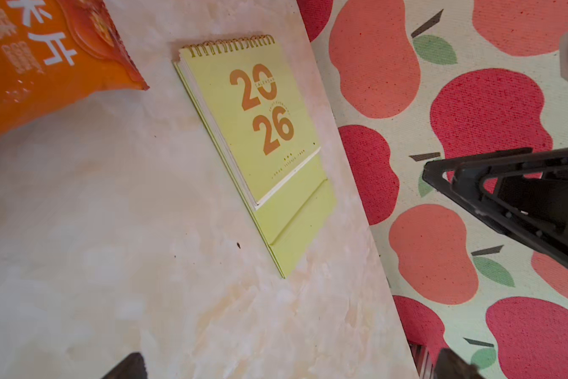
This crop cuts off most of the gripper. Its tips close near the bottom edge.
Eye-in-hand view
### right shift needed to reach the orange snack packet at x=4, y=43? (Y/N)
N.

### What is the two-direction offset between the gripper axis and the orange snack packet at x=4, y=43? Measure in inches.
Left: 4.8 in, up: 3.6 in.

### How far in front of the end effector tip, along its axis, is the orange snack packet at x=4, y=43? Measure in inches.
3.0 in.

